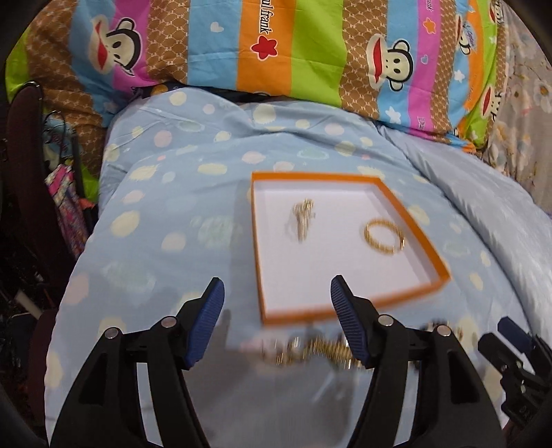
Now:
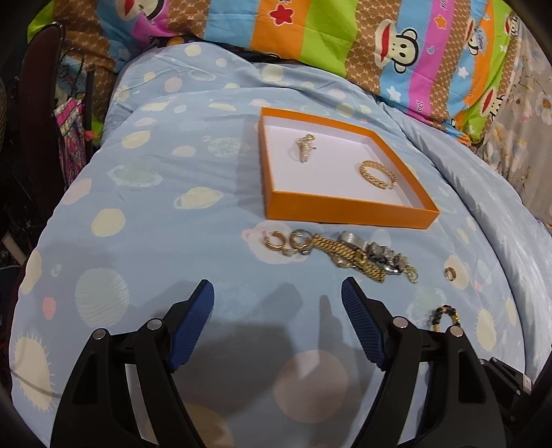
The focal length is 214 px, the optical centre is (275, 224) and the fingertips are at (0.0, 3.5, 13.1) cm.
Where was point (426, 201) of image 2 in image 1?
[437, 262]
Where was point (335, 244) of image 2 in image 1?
[334, 347]
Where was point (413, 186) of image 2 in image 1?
[422, 244]
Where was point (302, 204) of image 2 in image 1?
[298, 318]
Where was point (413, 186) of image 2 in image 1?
[423, 244]
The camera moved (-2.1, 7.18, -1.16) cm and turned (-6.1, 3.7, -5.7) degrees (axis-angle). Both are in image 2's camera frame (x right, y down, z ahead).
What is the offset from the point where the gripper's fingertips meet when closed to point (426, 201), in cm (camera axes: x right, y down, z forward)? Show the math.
Match in image 1: (437, 262)
Lens distortion: too large to triangulate
Depth ≈ 22.3 cm
Right of the camera ≈ 19.3 cm
Down from the camera ≈ -3.0 cm
From the fingertips = (right, down, depth) - fingertips = (19.3, -3.0, 22.3) - (0.0, 3.5, 13.1) = (19.3, -6.5, 9.2) cm
Would closing now pinch that exact spot? no
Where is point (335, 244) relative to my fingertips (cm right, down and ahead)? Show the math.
Match in image 1: (334, 347)
Lens distortion: too large to triangulate
Depth ≈ 17.5 cm
Right of the camera = (x - centre x) · depth / focal length = (335 - 275) · 17.5 / 214 = 4.9 cm
Down from the camera = (y - centre y) · depth / focal length = (244 - 224) · 17.5 / 214 = 1.6 cm
From the fingertips = (right, down, depth) - fingertips = (4.9, 1.6, 17.5) - (0.0, 3.5, 13.1) = (4.9, -1.9, 4.4) cm
Would closing now pinch that exact spot? no
